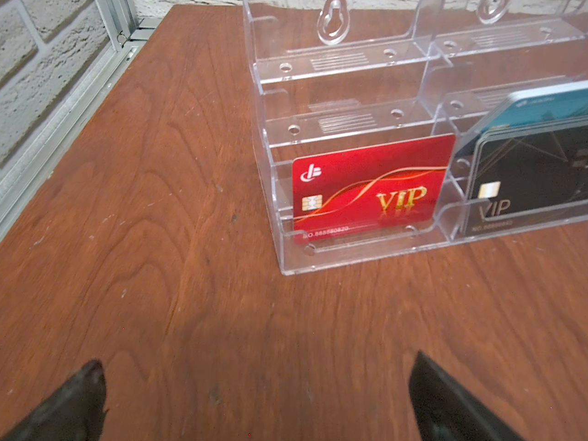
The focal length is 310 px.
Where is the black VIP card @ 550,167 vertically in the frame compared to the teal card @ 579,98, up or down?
down
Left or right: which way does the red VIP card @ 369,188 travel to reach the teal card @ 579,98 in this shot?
right
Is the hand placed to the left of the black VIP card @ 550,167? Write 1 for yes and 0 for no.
1
